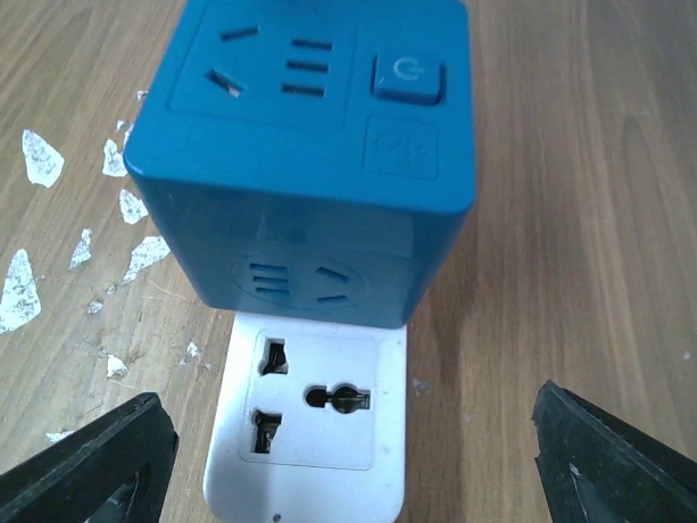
Input: Which is nearer to us in this shot, the white plastic socket strip located at (310, 445) or the point at (55, 329)?
Output: Going with the white plastic socket strip located at (310, 445).
Input: Which is nearer to us in this shot, the point at (57, 231) or the point at (132, 363)?
Output: Going with the point at (132, 363).
Input: Which is nearer to us in this shot, the point at (125, 183) or the point at (223, 475)?
Output: Going with the point at (223, 475).
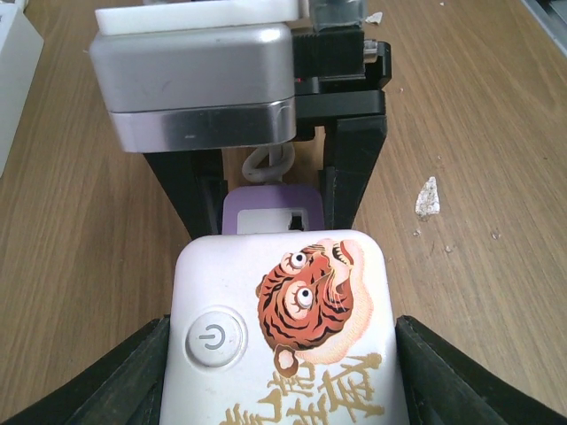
Input: Which is nearer to us in this shot, the point at (549, 383) or the white socket block located at (283, 302)?
Output: Going with the white socket block located at (283, 302).
Input: Which is nearer to us in this shot, the point at (560, 325) or the point at (106, 28)?
Output: Going with the point at (106, 28).
Input: Which is nearer to us in this shot, the point at (197, 210) or the point at (38, 70)?
Output: Going with the point at (197, 210).
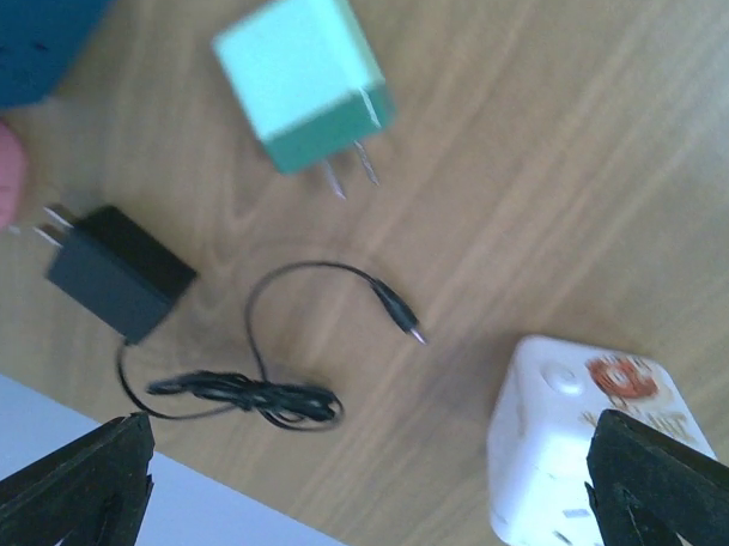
Input: Which is nearer to us in this shot, the black adapter located at (117, 273) or the green charger located at (301, 84)?
Output: Going with the green charger.
Input: Which is nearer to us in this shot, the point at (272, 244) or the white cube socket located at (570, 449)?
Output: Going with the white cube socket located at (570, 449).
Input: Which is nearer to us in this shot, the point at (277, 123) or the point at (42, 162)?
Output: Going with the point at (277, 123).
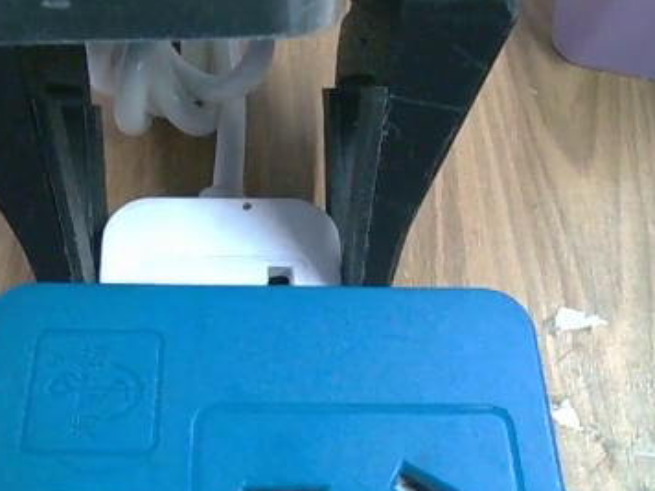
Input: Which is nearer to us in this shot, the blue socket cube located at (256, 479) or the point at (505, 153)?
Output: Going with the blue socket cube located at (256, 479).
Input: Which is nearer to us in this shot, the point at (148, 188) or the point at (264, 444)?
Output: Going with the point at (264, 444).
Input: Which is nearer to us in this shot, the point at (335, 409) or the point at (251, 265)?
Output: Going with the point at (335, 409).
